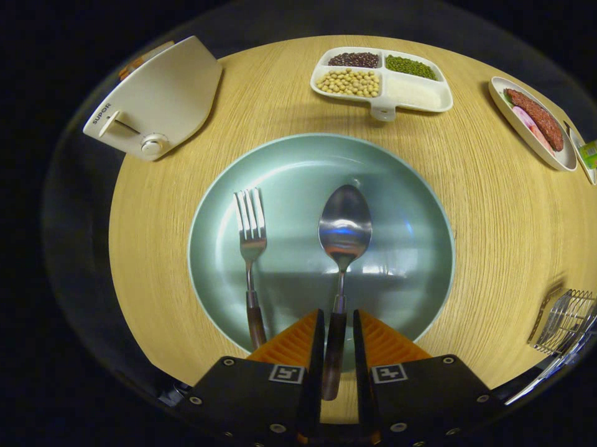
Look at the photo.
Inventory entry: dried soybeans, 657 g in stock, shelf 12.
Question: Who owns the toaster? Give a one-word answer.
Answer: Unknown

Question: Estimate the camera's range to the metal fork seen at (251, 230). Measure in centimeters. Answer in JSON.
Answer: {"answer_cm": 16.4}

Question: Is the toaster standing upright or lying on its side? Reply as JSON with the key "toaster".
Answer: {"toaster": "upright"}

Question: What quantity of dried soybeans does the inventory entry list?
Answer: The entry lists 657 g of dried soybeans.

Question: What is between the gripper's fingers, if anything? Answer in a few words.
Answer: The spoon's dark handle

